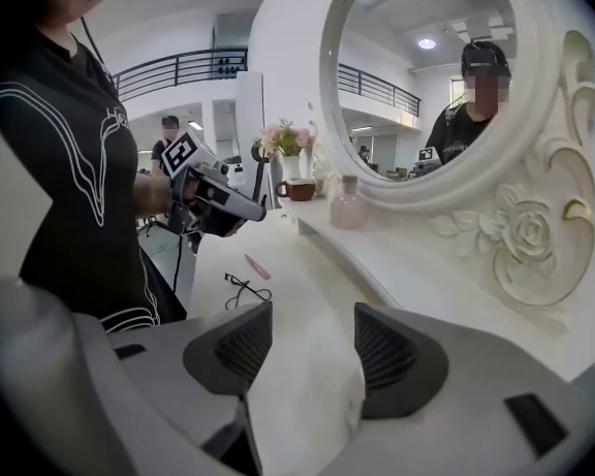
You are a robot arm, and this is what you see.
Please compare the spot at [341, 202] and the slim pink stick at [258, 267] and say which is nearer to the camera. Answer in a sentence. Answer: Between the spot at [341, 202] and the slim pink stick at [258, 267], the lens is nearest to the spot at [341, 202].
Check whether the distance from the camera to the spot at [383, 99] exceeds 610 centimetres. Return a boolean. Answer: false
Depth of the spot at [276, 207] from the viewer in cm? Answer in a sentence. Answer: Looking through the camera, the spot at [276, 207] is about 146.1 centimetres away.
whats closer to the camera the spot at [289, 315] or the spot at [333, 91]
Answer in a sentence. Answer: In the comparison between the spot at [289, 315] and the spot at [333, 91], the closer to the camera is the spot at [289, 315].
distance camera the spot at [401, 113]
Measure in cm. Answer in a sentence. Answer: In camera coordinates, the spot at [401, 113] has a depth of 309.6 centimetres.
